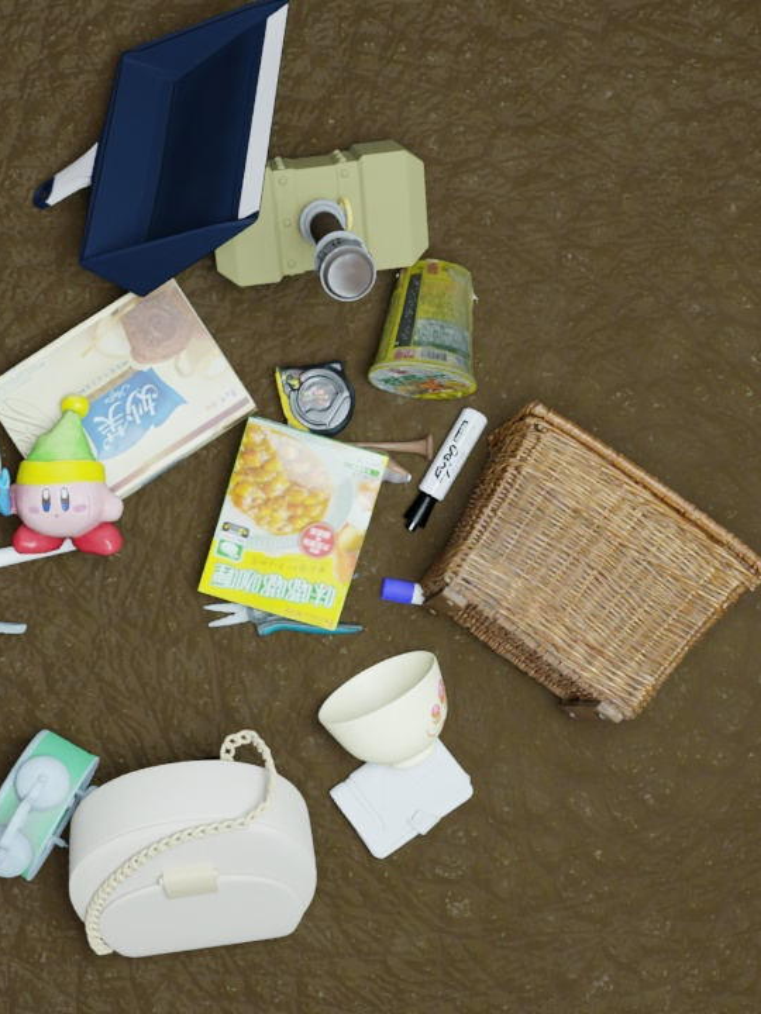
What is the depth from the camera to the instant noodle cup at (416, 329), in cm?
118.4
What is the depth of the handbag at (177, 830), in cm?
113.2
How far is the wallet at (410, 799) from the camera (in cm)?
119.8
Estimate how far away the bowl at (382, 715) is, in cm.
116.4
